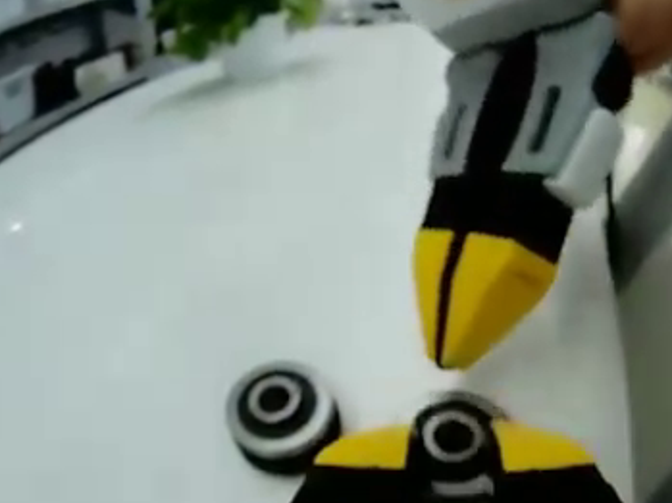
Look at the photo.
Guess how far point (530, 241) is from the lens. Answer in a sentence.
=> The camera sees point (530, 241) at a depth of 0.111 m.
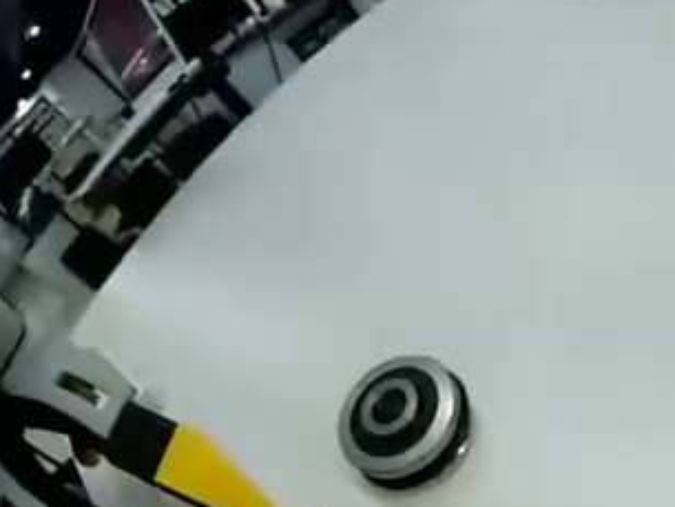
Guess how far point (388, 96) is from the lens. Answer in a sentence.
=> The camera sees point (388, 96) at a depth of 0.387 m.
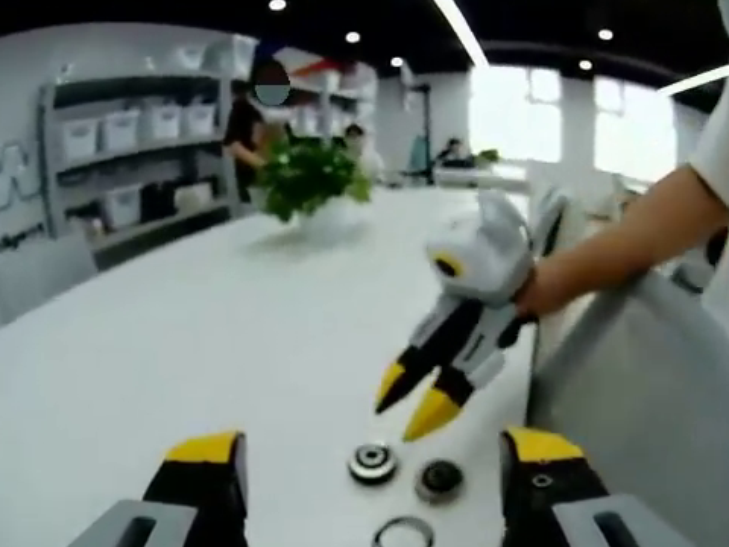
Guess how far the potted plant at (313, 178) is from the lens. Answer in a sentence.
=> The camera sees the potted plant at (313, 178) at a depth of 0.832 m.
